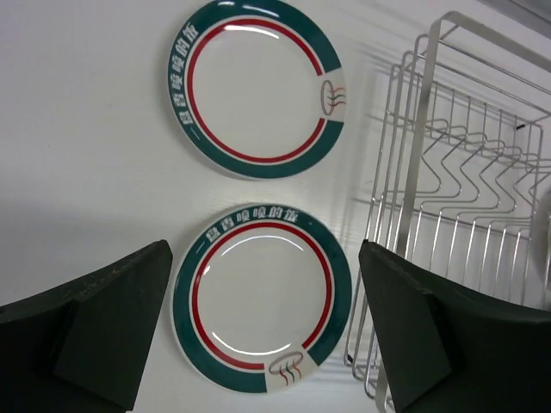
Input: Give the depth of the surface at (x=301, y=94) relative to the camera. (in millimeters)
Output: Approximately 385 millimeters.
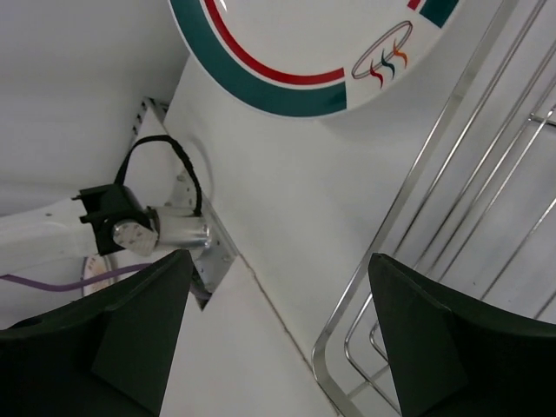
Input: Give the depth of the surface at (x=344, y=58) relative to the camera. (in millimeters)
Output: Approximately 209 millimeters.
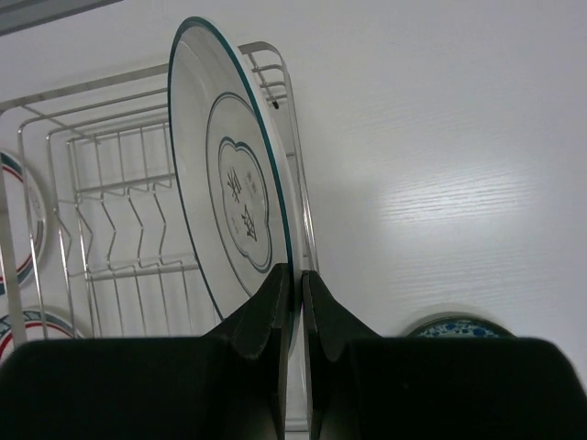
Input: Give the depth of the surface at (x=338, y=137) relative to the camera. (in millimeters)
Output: Approximately 395 millimeters.
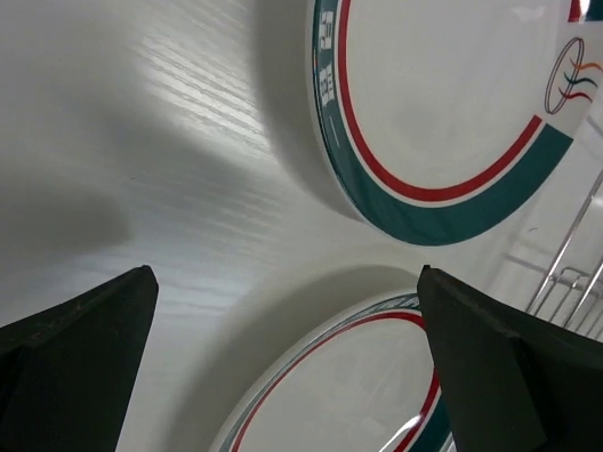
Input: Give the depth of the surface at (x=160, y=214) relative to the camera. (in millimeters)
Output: Approximately 160 millimeters.
